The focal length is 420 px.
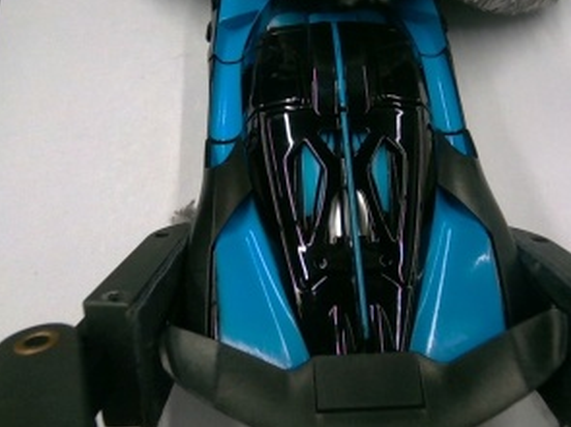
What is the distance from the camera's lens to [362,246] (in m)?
0.074

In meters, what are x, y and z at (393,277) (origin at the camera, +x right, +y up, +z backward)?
(0.019, -0.011, -0.071)

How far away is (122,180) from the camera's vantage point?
0.122 meters

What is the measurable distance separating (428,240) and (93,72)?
12.2 centimetres

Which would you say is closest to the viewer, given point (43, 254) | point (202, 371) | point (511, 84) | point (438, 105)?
point (202, 371)

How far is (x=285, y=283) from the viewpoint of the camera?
0.072 metres

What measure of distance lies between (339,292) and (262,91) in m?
0.045

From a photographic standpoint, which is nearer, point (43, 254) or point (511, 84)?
point (43, 254)

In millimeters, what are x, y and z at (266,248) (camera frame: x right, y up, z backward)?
(-3, -6, -75)

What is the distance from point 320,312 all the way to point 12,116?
0.395ft

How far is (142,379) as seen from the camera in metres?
0.063

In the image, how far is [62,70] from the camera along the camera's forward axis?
0.142m

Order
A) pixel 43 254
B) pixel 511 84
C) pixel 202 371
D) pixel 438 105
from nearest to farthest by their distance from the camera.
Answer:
pixel 202 371 → pixel 438 105 → pixel 43 254 → pixel 511 84

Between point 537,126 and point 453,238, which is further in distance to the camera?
point 537,126

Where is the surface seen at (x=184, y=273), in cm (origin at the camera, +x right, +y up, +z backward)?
(-1.8, -1.1, -7.8)

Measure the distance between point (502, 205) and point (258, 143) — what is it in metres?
0.074

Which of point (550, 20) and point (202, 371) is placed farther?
point (550, 20)

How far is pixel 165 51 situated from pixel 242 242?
0.098 metres

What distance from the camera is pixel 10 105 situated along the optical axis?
0.446ft

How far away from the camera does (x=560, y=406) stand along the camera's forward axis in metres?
0.065

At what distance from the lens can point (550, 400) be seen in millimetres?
67

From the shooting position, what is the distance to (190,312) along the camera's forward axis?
2.84 inches

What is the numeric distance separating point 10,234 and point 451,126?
11.5 cm
